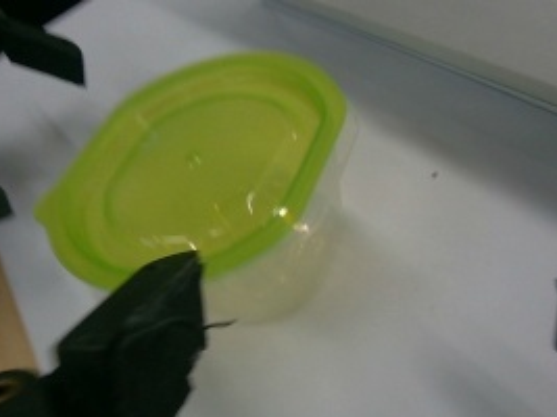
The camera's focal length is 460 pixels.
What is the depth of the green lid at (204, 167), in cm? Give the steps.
Actual size ≈ 10.4 cm
Endpoints: (60, 260), (335, 85)
Size in the image = sqrt((335 - 60)^2 + (260 - 85)^2) = 326 px
Depth = focal length * actual size / size in the image = 460 * 10.4 / 326 = 14.7 cm
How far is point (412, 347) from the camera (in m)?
0.162
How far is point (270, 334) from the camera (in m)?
0.180
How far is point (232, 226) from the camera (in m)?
0.136
